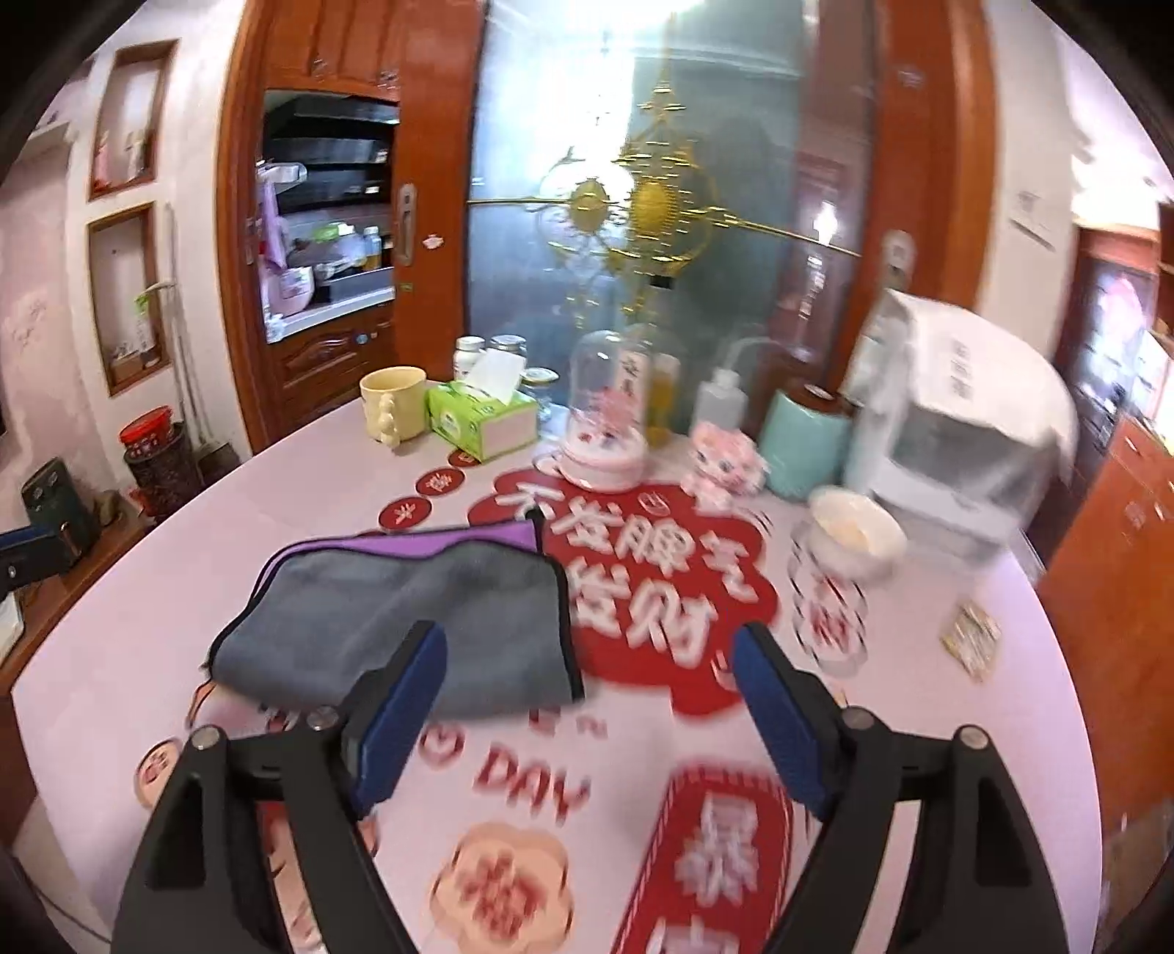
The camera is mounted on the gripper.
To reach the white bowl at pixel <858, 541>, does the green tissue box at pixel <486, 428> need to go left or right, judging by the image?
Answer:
Right.
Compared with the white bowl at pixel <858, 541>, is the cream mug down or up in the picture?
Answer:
Up.
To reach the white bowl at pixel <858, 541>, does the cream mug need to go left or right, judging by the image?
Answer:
Right.
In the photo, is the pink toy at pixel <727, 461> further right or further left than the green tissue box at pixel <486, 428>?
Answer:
Right.
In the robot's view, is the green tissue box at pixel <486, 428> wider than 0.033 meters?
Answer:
Yes.
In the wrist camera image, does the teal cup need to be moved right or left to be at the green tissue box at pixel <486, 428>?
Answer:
Left.
